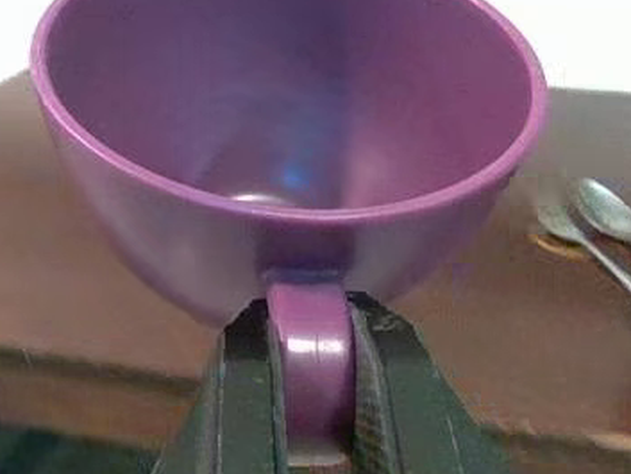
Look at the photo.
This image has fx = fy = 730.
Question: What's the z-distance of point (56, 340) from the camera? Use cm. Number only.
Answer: 36.8

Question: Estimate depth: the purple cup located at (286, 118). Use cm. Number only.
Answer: 18.4

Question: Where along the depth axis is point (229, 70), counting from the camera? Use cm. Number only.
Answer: 17.6

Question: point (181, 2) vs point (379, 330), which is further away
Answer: point (181, 2)

